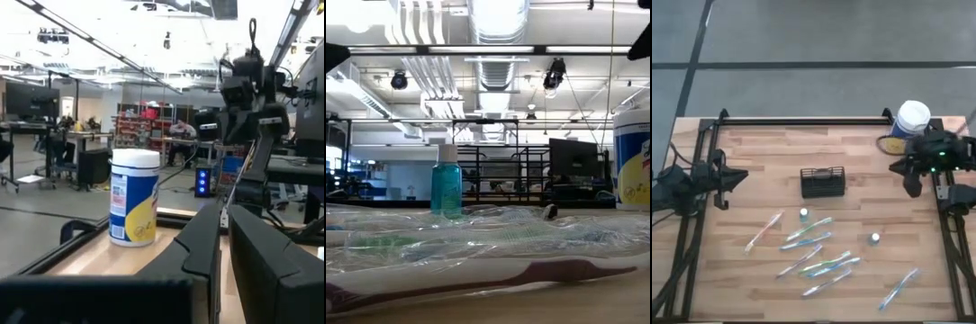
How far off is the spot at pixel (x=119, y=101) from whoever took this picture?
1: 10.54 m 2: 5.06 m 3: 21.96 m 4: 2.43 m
2
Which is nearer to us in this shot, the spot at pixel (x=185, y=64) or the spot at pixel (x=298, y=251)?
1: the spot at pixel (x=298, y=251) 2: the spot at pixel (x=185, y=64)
1
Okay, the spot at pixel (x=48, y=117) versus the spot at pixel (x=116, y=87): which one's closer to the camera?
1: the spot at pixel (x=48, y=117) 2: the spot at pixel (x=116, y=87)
1
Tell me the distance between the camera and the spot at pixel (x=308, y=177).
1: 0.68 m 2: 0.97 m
2
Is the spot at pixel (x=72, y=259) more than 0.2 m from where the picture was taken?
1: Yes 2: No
1
